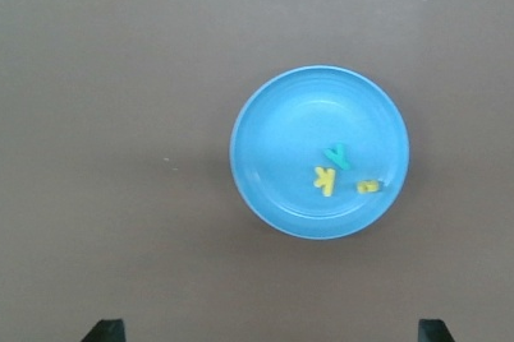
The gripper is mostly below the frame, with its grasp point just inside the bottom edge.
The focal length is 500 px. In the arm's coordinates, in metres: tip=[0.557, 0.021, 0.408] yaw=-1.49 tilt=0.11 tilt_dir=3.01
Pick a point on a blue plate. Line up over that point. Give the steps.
Blue plate: at (319, 144)
Going straight down, the gripper lands at: (303, 128)
Offset right in the picture ≈ 0.017 m
Offset up in the picture ≈ -0.019 m
Picture right, in the arm's axes = (cos(yaw), sin(yaw)) = (cos(-1.49), sin(-1.49)) = (0.081, -0.997)
Picture up, in the arm's axes = (-sin(yaw), cos(yaw)) = (0.997, 0.081)
Move = offset right * picture right + offset up * picture up = 0.017 * (0.081, -0.997) + (-0.019) * (0.997, 0.081) = (-0.018, -0.018) m
Target = tip + move = (0.557, 0.021) + (-0.018, -0.018) = (0.539, 0.003) m
Distance to move = sqrt((-0.018)^2 + (-0.018)^2) = 0.025 m
Already lined up (within 0.02 m)? 0.025 >= 0.02, so no
